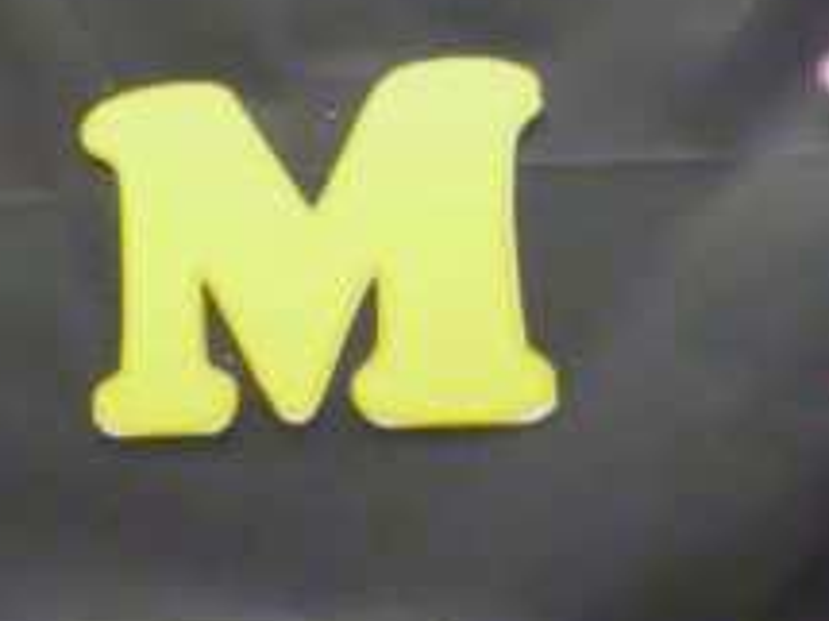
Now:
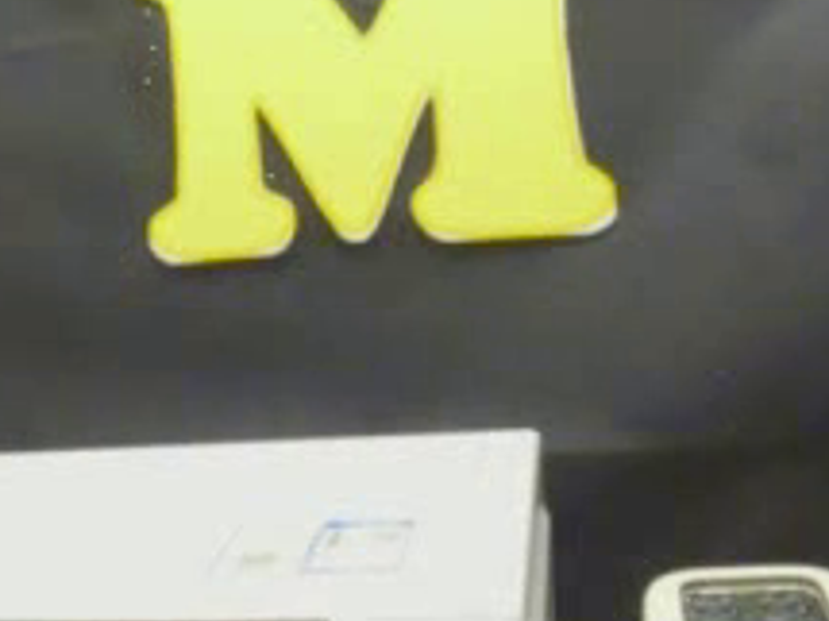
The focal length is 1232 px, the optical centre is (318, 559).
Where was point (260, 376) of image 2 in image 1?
[199, 552]
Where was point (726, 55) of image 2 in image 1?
[676, 235]
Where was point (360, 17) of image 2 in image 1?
[308, 189]
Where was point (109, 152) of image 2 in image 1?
[60, 317]
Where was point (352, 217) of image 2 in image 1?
[293, 398]
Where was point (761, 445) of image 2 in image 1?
out of view
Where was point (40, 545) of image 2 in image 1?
out of view
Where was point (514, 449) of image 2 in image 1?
out of view
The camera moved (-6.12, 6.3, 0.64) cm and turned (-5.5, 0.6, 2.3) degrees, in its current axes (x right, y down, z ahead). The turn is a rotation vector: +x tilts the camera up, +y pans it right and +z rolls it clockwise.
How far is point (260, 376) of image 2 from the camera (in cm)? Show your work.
Same point in image 1: (199, 552)
Lens distortion: too large to triangulate
Depth by eye ≈ 95.2 cm
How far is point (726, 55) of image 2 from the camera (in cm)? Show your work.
Same point in image 1: (676, 235)
Lens distortion: too large to triangulate
Depth by eye ≈ 80.2 cm
